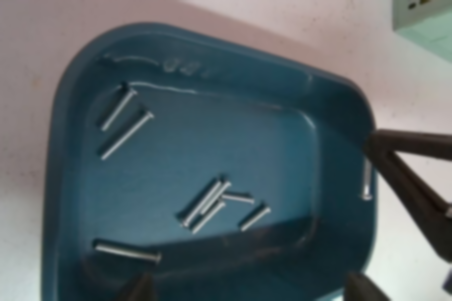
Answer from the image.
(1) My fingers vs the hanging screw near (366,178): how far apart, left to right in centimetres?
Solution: right by 11.0 centimetres
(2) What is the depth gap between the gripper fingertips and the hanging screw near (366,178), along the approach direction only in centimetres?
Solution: 14.2 centimetres
